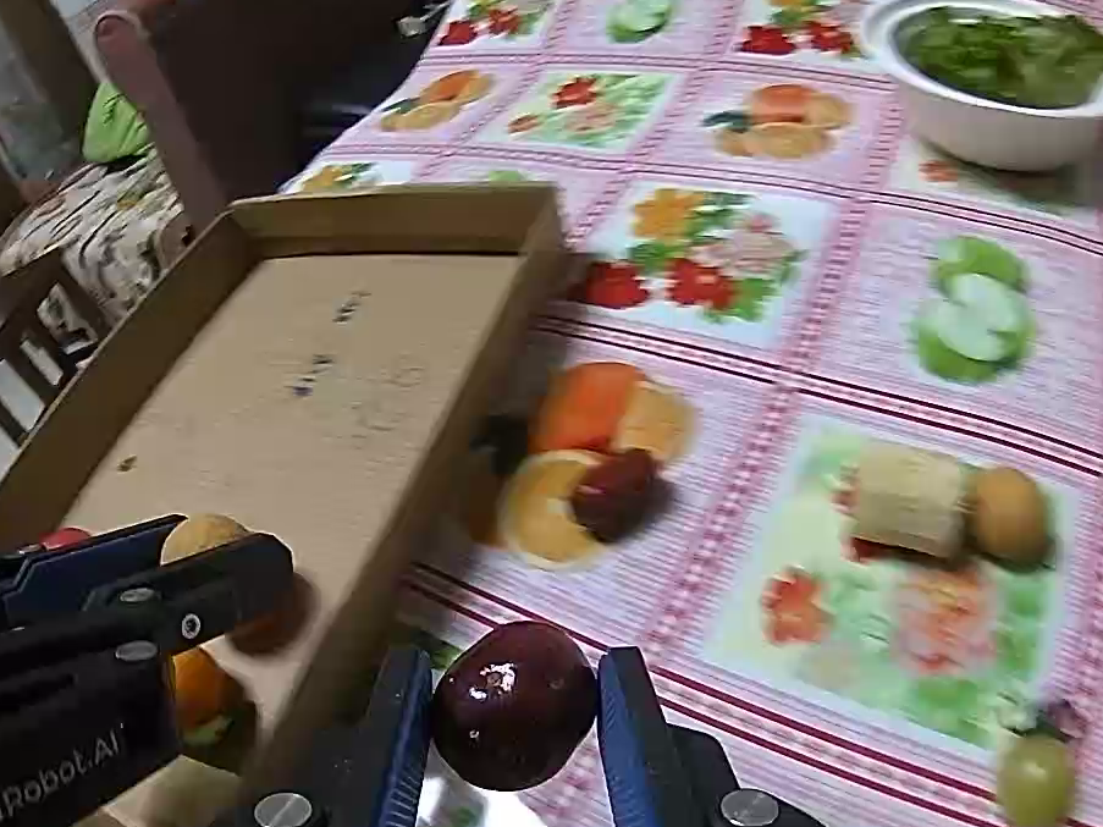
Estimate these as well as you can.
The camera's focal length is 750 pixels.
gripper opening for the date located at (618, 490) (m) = 0.030
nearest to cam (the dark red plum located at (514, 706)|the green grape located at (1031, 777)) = dark red plum
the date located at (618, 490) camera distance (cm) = 22.5
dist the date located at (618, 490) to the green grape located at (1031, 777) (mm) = 143
